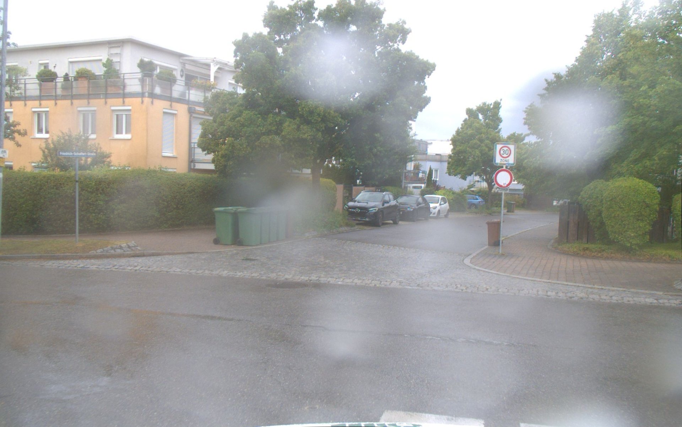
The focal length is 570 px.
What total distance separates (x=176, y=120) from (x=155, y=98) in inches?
68.2

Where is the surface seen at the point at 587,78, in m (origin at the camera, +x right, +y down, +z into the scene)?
(9.97, -5.20, 23.77)

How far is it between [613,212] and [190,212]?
48.0ft

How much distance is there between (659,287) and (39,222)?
19.7 m

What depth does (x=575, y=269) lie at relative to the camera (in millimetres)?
14046

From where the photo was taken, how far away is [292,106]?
21451 mm

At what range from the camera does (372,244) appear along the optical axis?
18.9 meters

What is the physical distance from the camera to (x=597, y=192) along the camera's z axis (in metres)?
19.1

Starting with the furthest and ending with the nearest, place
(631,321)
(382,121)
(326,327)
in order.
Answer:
(382,121), (631,321), (326,327)

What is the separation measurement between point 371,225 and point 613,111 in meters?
11.4

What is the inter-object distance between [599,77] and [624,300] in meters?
13.4

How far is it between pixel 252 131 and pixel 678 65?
1321 cm

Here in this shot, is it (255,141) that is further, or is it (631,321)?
(255,141)

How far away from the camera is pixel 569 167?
24932 mm

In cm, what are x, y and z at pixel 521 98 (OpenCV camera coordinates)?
(543, -327, 1774)

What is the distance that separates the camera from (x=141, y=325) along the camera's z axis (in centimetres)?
739

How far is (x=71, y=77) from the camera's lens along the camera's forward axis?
104ft

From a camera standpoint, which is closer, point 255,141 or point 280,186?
point 255,141

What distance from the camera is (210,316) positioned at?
7.83 metres

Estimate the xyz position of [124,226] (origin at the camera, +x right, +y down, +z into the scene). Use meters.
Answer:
(-8.18, 0.56, 21.16)

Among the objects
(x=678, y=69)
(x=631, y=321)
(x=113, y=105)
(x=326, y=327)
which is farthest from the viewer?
(x=113, y=105)

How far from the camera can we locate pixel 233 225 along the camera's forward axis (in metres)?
17.3

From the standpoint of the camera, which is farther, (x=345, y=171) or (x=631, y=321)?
(x=345, y=171)
